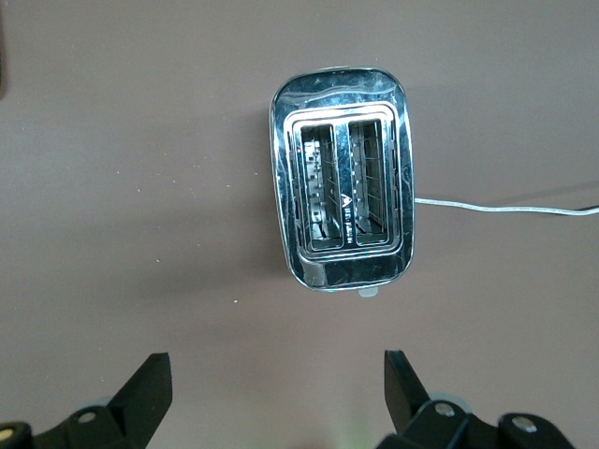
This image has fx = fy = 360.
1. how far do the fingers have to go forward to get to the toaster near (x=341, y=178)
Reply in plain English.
Only counting the approach direction, the toaster near (x=341, y=178) is forward of the fingertip plane by 0.252 m.
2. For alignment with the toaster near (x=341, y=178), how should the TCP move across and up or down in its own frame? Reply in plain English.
In the end effector's frame, pointing the fingers straight at the toaster near (x=341, y=178) calls for a shift of 0.057 m to the right and 0.084 m up.
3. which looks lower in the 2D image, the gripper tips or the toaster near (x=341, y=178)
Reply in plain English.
In the 2D image, the gripper tips appear lower than the toaster near (x=341, y=178).
